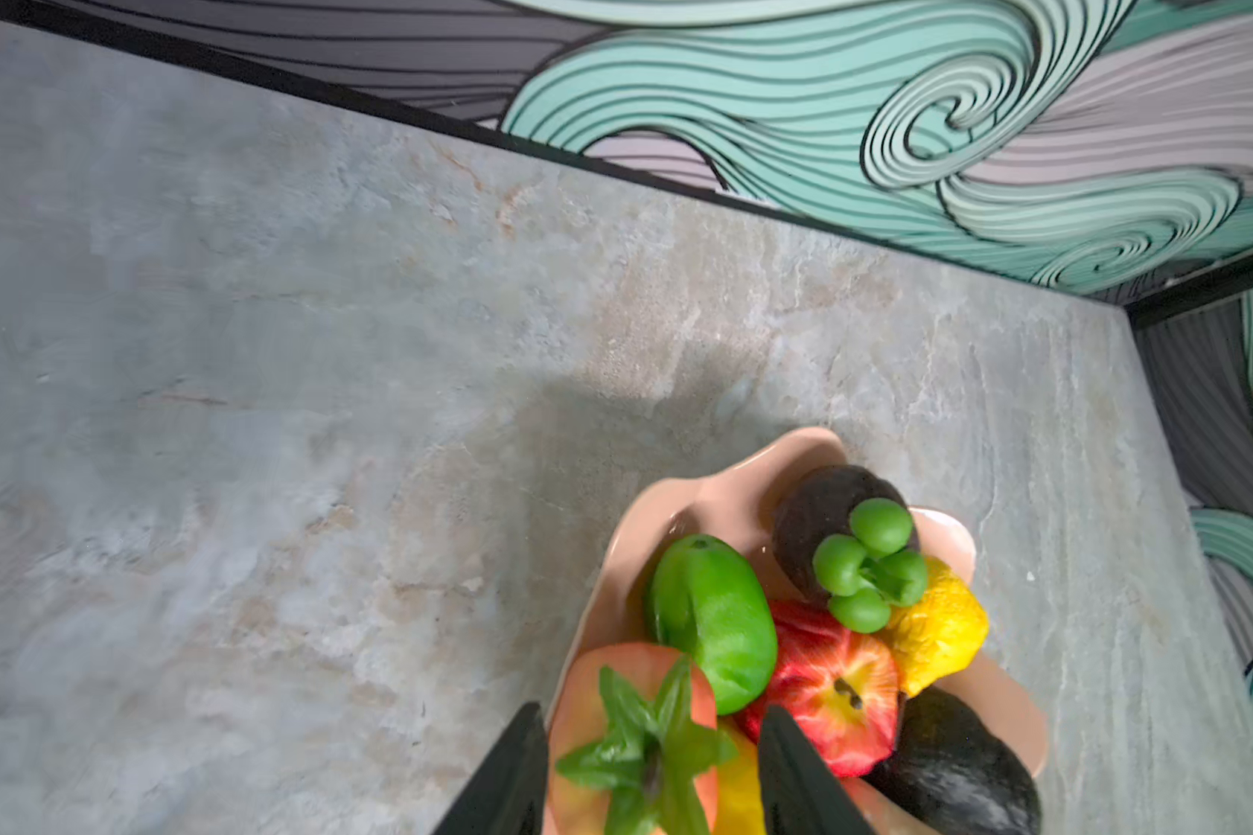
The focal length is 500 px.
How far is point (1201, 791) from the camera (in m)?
0.42
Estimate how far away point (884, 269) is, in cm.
39.7
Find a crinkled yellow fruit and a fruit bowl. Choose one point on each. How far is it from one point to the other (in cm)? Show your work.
Crinkled yellow fruit: pixel (932, 633), depth ≈ 21.9 cm
Fruit bowl: pixel (724, 503), depth ≈ 22.9 cm
Offset in the image plane ≈ 10.3 cm
Depth offset = 22.9 - 21.9 = 1.0 cm
Distance = sqrt(offset in the image plane^2 + depth offset^2) = sqrt(10.3^2 + 1.0^2) = 10.3 cm
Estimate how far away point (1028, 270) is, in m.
0.52
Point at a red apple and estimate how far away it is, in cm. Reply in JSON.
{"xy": [833, 679], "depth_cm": 19.8}
